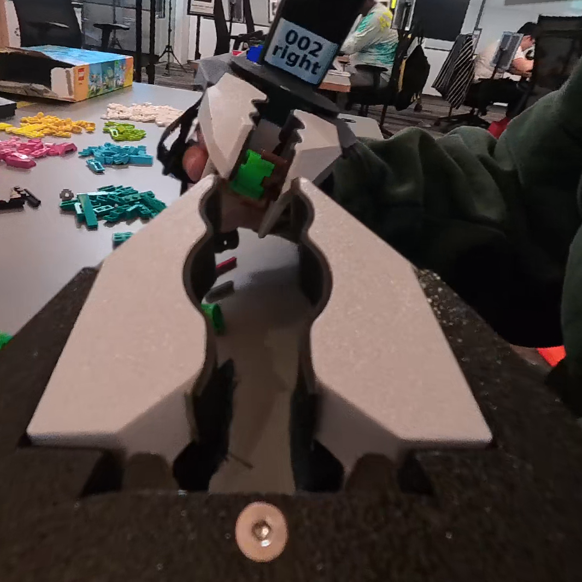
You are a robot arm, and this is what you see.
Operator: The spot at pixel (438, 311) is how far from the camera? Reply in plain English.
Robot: The distance between the lens and the spot at pixel (438, 311) is 8.9 centimetres.
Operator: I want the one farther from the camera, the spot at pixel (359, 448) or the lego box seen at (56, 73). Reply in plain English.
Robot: Comparing the spot at pixel (359, 448) with the lego box seen at (56, 73), the object at greater depth is the lego box seen at (56, 73).
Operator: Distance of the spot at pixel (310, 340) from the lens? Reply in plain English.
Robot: The camera is separated from the spot at pixel (310, 340) by 8.1 centimetres.
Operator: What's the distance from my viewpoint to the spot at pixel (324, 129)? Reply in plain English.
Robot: By my estimate, the spot at pixel (324, 129) is 21.3 centimetres from the camera.
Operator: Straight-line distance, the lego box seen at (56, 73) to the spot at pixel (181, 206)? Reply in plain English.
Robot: distance from the lego box seen at (56, 73) to the spot at pixel (181, 206) is roughly 72.7 centimetres
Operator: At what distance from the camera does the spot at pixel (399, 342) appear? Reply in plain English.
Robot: Measured from the camera, the spot at pixel (399, 342) is 8.2 centimetres away.
